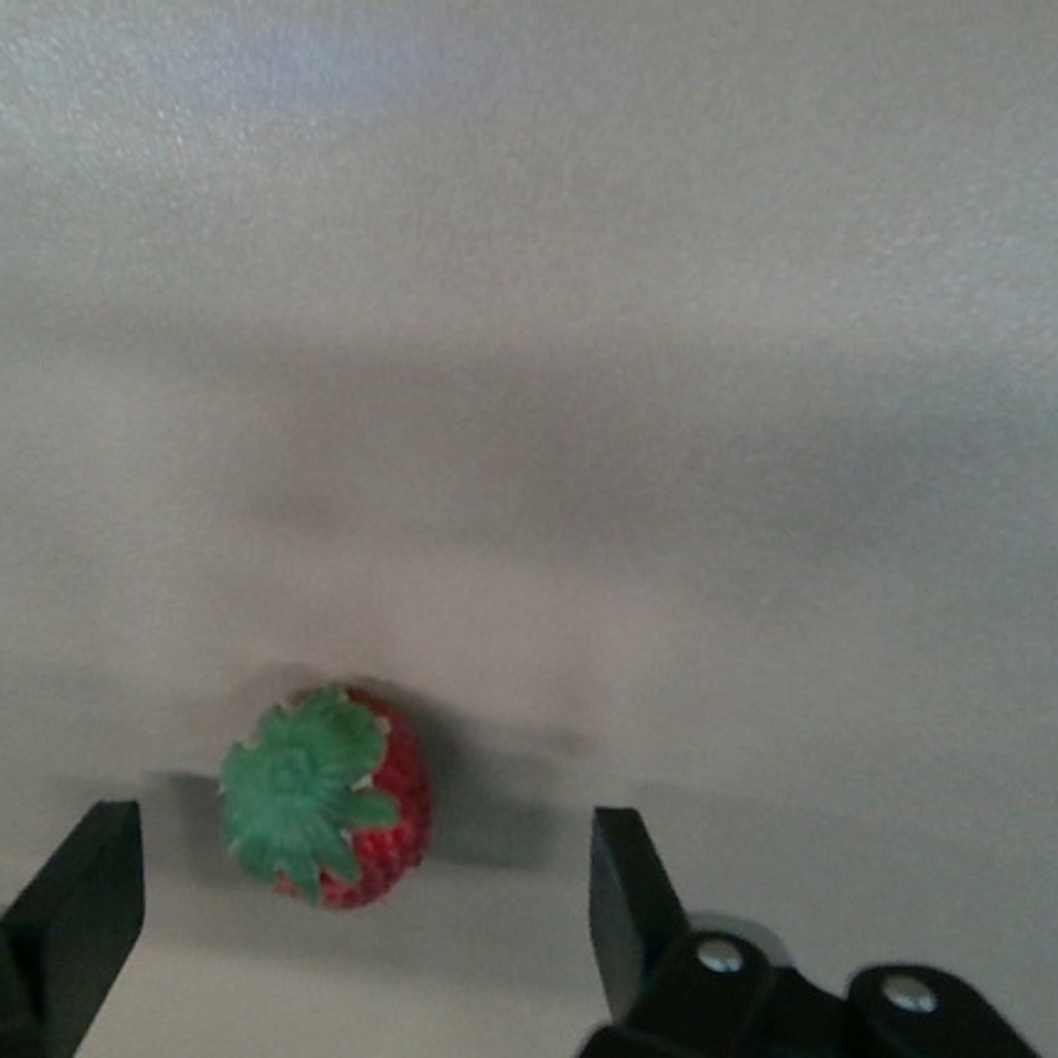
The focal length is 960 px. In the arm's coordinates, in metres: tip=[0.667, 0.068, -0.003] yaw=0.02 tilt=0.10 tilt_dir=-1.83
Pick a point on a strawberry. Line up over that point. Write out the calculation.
Strawberry: at (329, 792)
Where the gripper would land: (375, 841)
Gap right in the picture ≈ -0.005 m
Gap up in the picture ≈ 0.021 m
Picture right, in the arm's axes = (cos(yaw), sin(yaw)) = (cos(0.02), sin(0.02)) = (1.000, 0.020)
Picture up, in the arm's axes = (-sin(yaw), cos(yaw)) = (-0.020, 1.000)
Move = gap right · picture right + gap up · picture up = -0.005 · (1.000, 0.020) + 0.021 · (-0.020, 1.000) = (-0.005, 0.021) m
New position = tip + move = (0.667, 0.068) + (-0.005, 0.021) = (0.662, 0.089) m
Distance to move = √((-0.005)² + 0.021²) = 0.022 m
Lined up before moving (within 0.02 m)? 0.022 ≥ 0.02, so no
